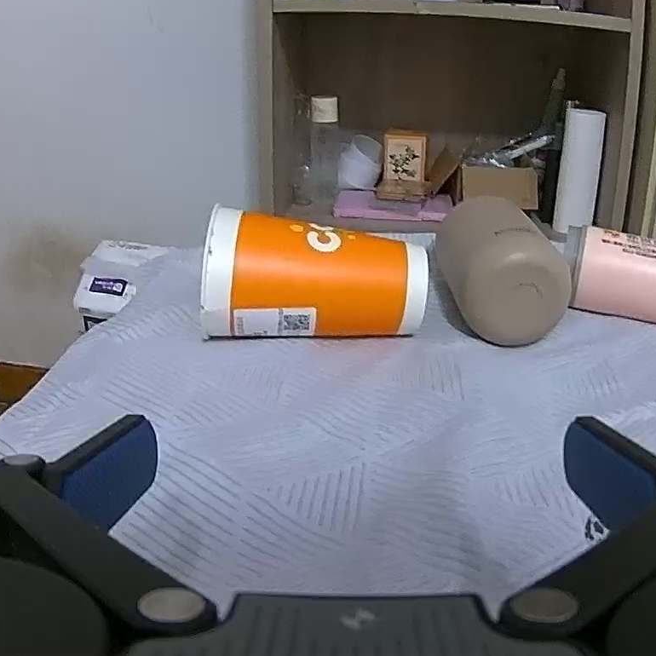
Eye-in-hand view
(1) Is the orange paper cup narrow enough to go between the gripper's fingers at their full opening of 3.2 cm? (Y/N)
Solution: N.
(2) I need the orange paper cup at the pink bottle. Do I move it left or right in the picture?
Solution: Right.
